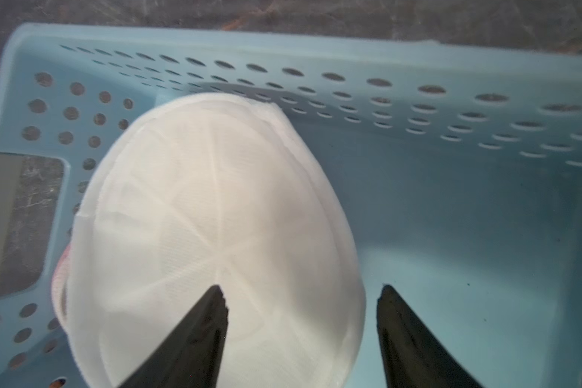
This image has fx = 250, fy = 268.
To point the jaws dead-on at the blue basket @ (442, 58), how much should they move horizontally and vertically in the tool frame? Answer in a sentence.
Move the gripper 0.035 m to the right and 0.081 m up.
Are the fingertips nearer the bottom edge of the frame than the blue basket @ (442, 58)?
Yes.
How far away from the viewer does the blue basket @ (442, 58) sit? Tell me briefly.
That's 0.062 m.
